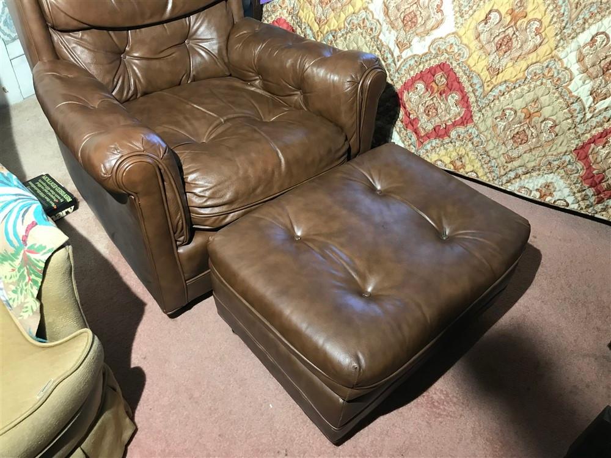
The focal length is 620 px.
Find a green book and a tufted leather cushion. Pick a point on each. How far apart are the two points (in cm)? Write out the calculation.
Green book: pixel (52, 196), depth ≈ 172.2 cm
Tufted leather cushion: pixel (368, 264), depth ≈ 119.0 cm
Difference across the image ≈ 84.2 cm
Depth difference = 172.2 − 119.0 = 53.2 cm
Straight-line distance = √(difference across the image² + depth difference²) = √(84.2² + 53.2²) = 99.6 cm
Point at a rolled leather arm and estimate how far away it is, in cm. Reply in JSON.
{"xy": [108, 137], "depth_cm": 116.5}
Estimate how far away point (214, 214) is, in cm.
131.2
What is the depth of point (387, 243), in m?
1.225
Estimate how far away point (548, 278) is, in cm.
159.2
